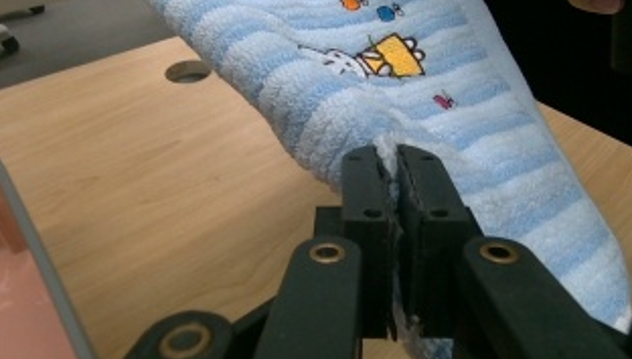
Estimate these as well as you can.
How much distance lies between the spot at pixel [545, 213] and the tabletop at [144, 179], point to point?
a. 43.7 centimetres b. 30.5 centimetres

b

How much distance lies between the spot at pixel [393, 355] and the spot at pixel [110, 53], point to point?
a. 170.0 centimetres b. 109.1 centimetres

a

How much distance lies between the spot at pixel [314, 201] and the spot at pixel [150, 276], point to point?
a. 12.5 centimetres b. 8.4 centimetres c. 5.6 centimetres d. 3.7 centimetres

a

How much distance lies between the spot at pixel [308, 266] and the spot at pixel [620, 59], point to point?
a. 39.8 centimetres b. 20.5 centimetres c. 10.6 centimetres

b

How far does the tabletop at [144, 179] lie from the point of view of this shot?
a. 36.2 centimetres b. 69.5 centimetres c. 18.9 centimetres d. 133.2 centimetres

a

